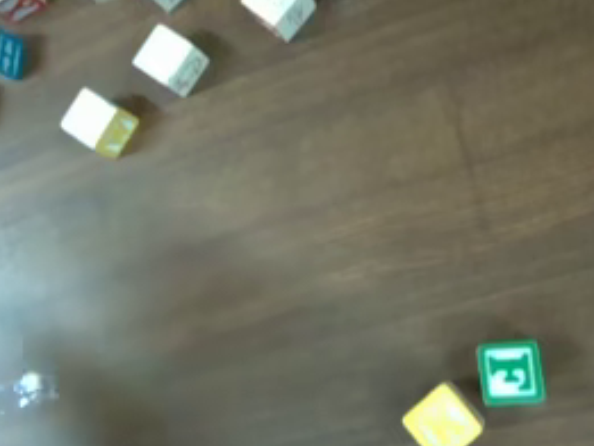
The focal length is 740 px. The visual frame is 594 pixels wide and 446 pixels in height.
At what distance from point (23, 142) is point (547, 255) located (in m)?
0.350

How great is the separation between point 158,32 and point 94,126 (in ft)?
0.232

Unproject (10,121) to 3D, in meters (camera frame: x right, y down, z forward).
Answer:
(-0.200, -0.071, 0.514)

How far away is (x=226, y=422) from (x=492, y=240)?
18.6cm

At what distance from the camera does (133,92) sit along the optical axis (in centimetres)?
48.9

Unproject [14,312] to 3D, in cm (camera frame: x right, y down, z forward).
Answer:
(-18.5, 5.8, 49.0)

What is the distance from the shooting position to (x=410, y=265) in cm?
42.1

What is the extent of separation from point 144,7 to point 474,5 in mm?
220

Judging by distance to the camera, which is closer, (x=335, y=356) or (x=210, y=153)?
(x=335, y=356)

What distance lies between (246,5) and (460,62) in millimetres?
133

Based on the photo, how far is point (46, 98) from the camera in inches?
20.02

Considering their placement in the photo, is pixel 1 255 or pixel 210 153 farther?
pixel 1 255

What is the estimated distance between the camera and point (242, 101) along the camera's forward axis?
0.466m

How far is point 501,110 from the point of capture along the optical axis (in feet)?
1.373

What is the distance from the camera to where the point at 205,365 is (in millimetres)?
448

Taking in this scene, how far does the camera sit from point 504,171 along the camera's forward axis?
16.27 inches

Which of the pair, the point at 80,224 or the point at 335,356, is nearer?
the point at 335,356

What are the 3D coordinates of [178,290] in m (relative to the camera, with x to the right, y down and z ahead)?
(-0.073, 0.041, 0.459)

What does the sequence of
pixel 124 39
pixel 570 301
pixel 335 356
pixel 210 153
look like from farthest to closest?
pixel 124 39 → pixel 210 153 → pixel 335 356 → pixel 570 301

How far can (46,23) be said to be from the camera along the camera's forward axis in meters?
0.518

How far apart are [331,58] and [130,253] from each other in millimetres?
176

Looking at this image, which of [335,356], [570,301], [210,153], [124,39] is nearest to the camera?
[570,301]

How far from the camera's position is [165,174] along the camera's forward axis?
47.4 cm
